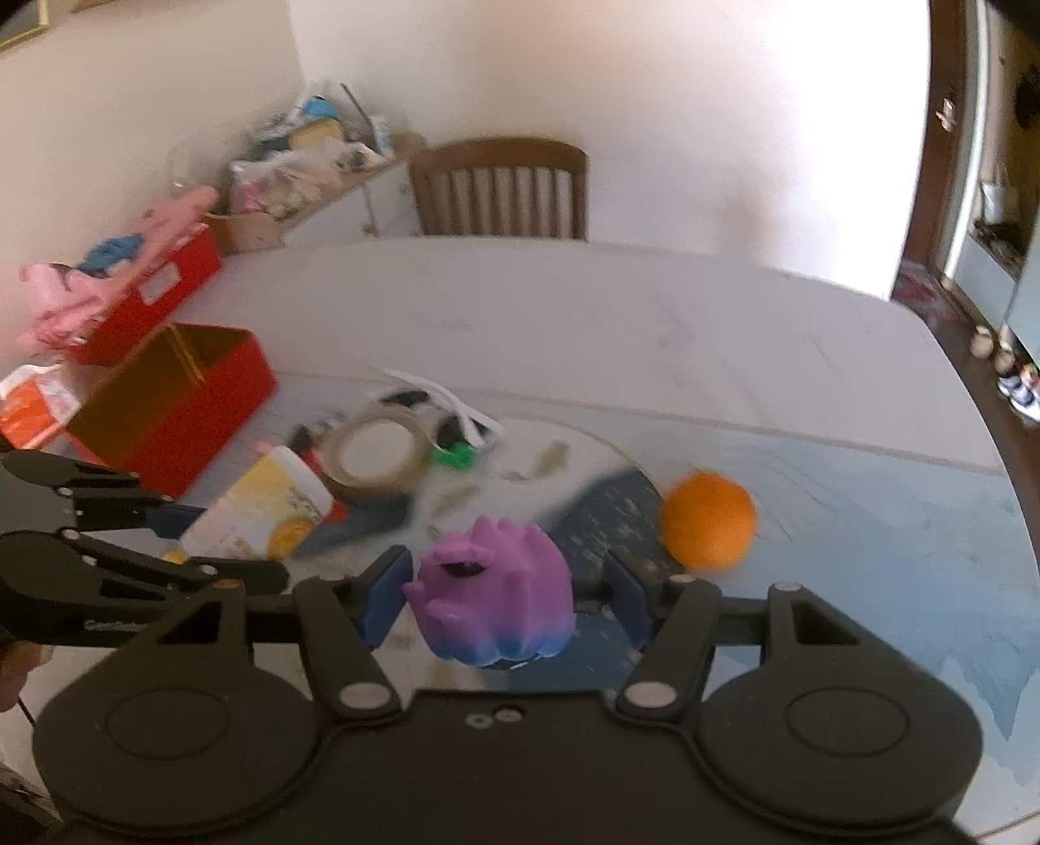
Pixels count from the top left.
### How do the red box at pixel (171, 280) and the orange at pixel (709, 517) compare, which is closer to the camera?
the orange

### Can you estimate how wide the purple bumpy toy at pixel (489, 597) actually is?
4.2 centimeters

